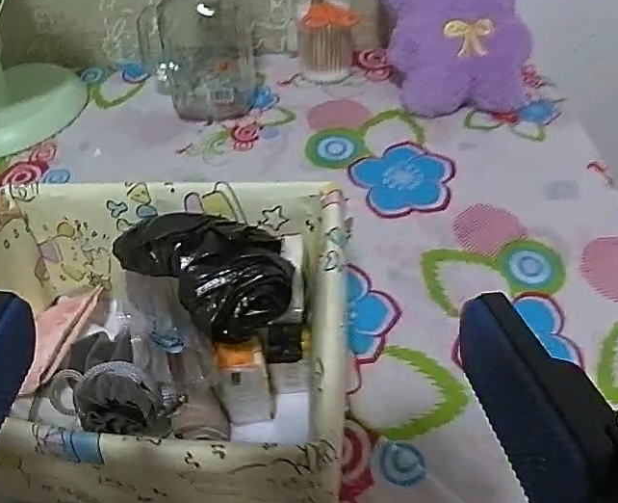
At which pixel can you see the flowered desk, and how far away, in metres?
(444, 251), 0.401 metres

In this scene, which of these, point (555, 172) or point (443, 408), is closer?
point (443, 408)

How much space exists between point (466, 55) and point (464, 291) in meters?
0.227

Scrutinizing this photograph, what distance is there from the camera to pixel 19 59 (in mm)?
635

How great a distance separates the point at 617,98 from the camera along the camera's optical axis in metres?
0.681

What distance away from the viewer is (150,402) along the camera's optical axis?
0.260m

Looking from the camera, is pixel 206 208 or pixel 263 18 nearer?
pixel 206 208

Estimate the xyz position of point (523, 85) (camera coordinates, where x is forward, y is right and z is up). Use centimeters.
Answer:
(51.3, 20.3, 14.7)

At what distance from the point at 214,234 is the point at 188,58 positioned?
0.284m

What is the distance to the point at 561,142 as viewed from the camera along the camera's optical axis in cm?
48.2

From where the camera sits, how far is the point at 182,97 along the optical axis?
0.520 metres

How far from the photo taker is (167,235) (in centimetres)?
25.7

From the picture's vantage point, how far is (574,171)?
45.3 centimetres

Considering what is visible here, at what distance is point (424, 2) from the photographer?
486 millimetres

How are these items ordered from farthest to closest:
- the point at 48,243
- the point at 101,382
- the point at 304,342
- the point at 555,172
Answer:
the point at 555,172 → the point at 48,243 → the point at 304,342 → the point at 101,382

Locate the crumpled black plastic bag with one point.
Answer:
(222, 270)

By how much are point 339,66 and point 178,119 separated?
0.169 meters

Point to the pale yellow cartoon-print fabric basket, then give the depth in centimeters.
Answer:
(155, 482), 21.8 centimeters

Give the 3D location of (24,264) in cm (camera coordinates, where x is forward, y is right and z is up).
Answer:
(32.5, -16.7, -1.3)

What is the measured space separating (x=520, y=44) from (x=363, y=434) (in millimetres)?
378
